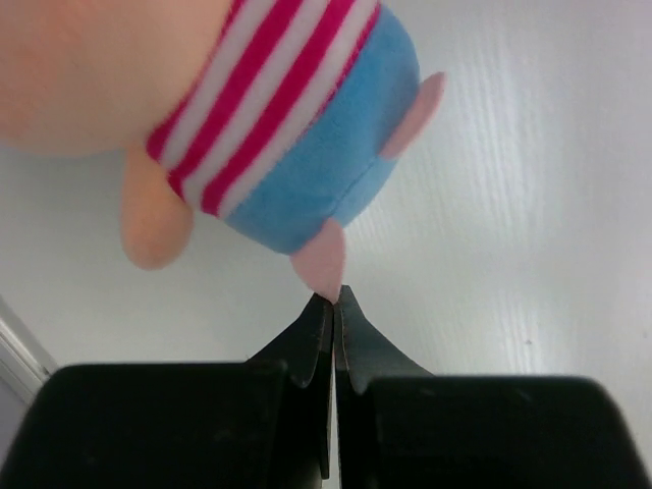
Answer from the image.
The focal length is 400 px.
Report the depth value at pixel [476, 146].
A: 19.3 cm
B: 35.2 cm
A
What distance separates pixel [21, 180] from pixel [374, 156]?
A: 5.8 cm
B: 3.5 cm
C: 9.5 cm
D: 15.7 cm
D
What's the distance from my viewpoint to pixel [588, 41]?
A: 77.0 cm
B: 17.9 cm
C: 37.1 cm
D: 159.7 cm
B
How far back from the lens is pixel [324, 344]?
A: 9.0 cm
B: 19.2 cm
C: 41.1 cm
A
Estimate the camera's range to pixel [21, 180].
A: 17.1 cm
B: 8.1 cm
C: 3.9 cm
A
